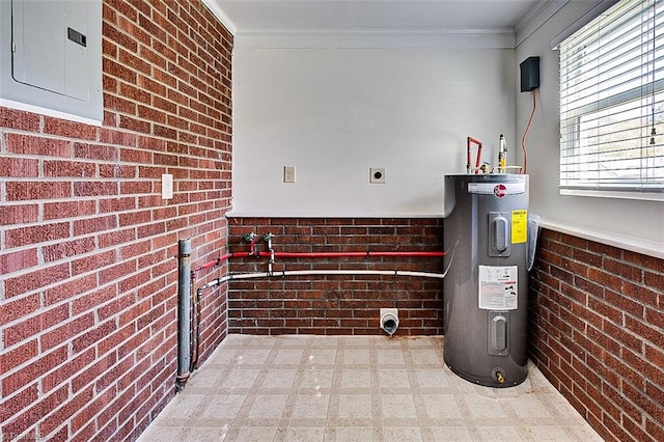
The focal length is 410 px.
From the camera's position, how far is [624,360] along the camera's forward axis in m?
1.72

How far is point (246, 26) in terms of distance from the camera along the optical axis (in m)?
2.99

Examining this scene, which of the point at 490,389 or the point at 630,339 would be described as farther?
the point at 490,389

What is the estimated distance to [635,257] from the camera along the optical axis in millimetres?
1655

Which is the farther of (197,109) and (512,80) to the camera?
(512,80)

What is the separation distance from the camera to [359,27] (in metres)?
2.95

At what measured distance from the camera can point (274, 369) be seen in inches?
100

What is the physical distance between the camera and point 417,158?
3059mm

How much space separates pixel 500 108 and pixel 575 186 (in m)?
1.04

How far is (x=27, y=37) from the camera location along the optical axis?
1202 millimetres

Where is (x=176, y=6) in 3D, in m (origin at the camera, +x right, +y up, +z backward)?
(-0.83, 1.15, -2.20)

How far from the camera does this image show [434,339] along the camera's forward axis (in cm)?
303

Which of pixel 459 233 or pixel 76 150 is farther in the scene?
pixel 459 233

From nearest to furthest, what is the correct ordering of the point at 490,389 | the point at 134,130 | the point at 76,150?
the point at 76,150
the point at 134,130
the point at 490,389

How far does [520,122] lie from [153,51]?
2.42m

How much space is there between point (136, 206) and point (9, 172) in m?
0.67

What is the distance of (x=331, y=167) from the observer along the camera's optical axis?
3.07 meters

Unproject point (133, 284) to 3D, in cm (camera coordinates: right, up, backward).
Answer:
(-87, -28, -181)

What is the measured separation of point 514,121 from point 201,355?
2.71 metres

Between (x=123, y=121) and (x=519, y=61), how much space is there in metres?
2.63

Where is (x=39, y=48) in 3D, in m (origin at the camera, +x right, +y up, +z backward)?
(-0.89, 0.52, -1.25)

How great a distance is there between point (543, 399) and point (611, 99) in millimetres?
1574

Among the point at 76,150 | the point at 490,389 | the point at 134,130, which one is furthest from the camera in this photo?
the point at 490,389
